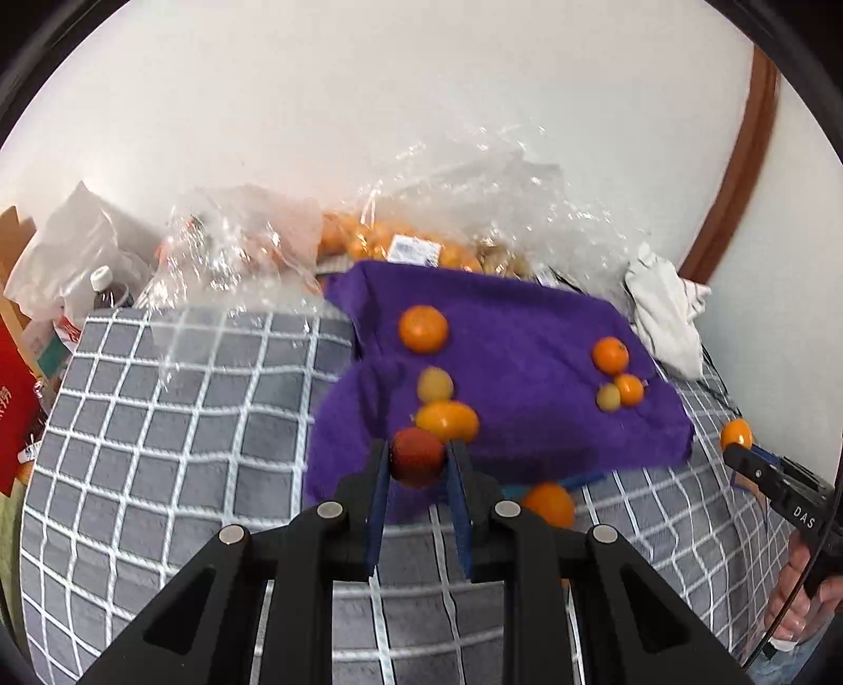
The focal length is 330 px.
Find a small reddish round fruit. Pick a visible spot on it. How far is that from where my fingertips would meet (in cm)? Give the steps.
Where the fingertips would meet: pixel (414, 449), depth ≈ 13.1 cm
Small reddish round fruit: pixel (416, 456), depth ≈ 11.2 cm
Ahead = object depth - fingertip depth = 11.2 - 13.1 = -1.9 cm
Right of the fingertips ≈ 0.1 cm
Down from the fingertips ≈ -0.3 cm
Distance = √(ahead² + right² + down²) = √((-1.9)² + 0.1² + (-0.3)²) = 1.9 cm
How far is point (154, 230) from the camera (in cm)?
35.9
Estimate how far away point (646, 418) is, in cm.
27.4
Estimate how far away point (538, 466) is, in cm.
19.7
